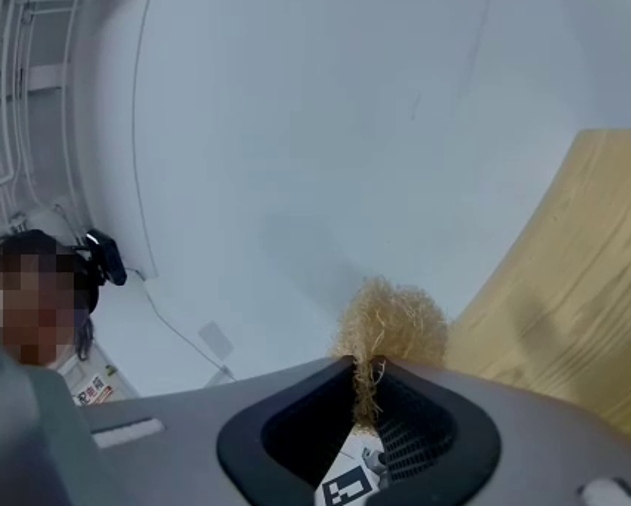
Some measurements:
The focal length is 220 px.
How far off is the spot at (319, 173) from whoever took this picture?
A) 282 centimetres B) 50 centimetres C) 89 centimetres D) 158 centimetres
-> B
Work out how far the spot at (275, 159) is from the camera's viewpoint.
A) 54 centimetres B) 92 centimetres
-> A
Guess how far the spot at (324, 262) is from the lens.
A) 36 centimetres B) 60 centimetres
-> B
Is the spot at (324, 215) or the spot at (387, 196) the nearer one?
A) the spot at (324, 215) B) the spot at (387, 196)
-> B
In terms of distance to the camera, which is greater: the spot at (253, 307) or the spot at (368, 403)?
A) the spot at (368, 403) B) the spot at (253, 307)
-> B
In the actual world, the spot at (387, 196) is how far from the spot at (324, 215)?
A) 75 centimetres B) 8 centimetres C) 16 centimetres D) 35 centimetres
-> C
